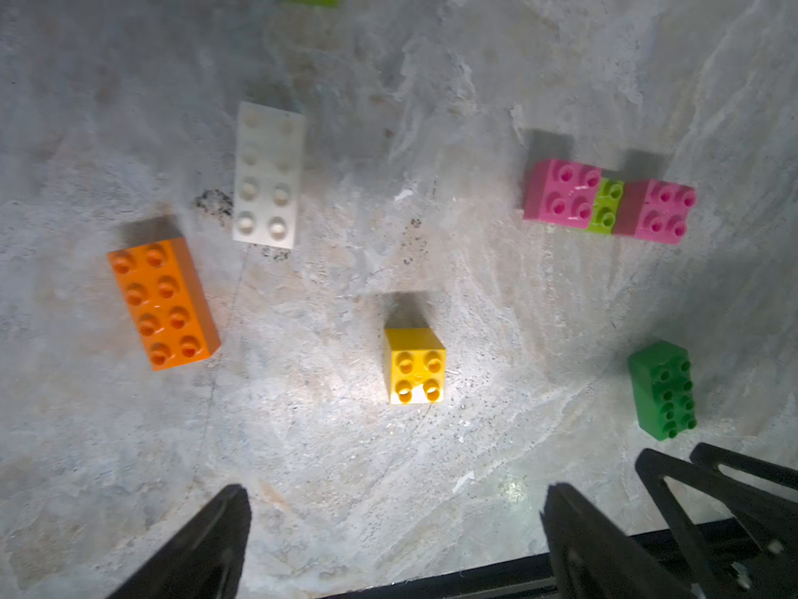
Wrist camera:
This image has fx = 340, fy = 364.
the pink brick seen at x=563, y=183_width: 4 centimeters
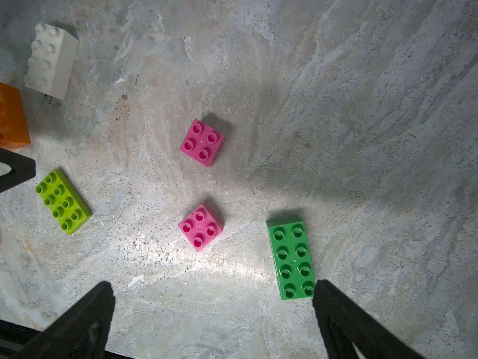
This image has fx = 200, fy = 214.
the square pink plastic brick seen at x=202, y=225_width: 3 centimeters
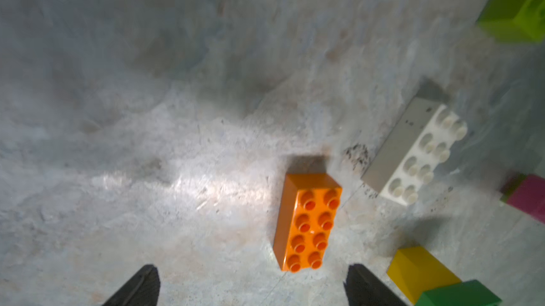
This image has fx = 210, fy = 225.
the orange brick seen at x=312, y=192_width: 4 centimeters
